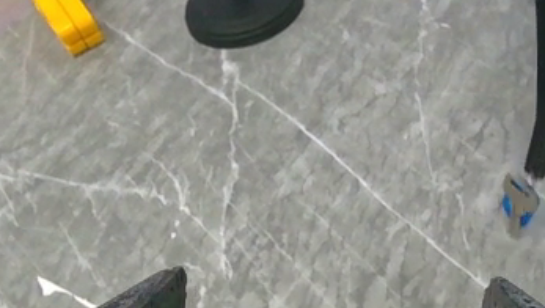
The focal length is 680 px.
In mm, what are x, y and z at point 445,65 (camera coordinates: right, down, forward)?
(138, -70, 533)

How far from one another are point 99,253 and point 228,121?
0.467ft

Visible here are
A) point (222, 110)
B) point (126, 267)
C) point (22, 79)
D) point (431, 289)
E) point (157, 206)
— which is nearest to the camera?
point (431, 289)

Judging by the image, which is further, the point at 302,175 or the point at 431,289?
the point at 302,175

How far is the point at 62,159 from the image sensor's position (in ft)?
1.880

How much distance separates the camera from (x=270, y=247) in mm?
455

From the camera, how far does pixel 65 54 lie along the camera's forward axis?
0.677 meters

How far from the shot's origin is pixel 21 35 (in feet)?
2.359

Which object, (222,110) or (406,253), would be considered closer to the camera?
(406,253)

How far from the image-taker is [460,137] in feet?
1.566

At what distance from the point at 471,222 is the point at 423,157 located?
6.6cm

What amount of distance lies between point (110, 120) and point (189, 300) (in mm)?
207

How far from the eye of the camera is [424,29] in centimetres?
57.0

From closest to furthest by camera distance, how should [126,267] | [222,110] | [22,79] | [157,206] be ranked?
[126,267] → [157,206] → [222,110] → [22,79]

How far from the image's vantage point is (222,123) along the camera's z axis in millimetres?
553

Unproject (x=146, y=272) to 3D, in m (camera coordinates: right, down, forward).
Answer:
(-0.083, 0.081, 0.469)

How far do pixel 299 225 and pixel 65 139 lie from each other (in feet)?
0.771

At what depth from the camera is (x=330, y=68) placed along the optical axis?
0.566 meters

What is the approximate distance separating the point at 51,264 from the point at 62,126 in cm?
14.7

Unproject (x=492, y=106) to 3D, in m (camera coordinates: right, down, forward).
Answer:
(0.163, -0.036, 0.490)

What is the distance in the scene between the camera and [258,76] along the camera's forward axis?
0.581m

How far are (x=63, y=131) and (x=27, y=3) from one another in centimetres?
21.9

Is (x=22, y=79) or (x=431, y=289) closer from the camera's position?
(x=431, y=289)
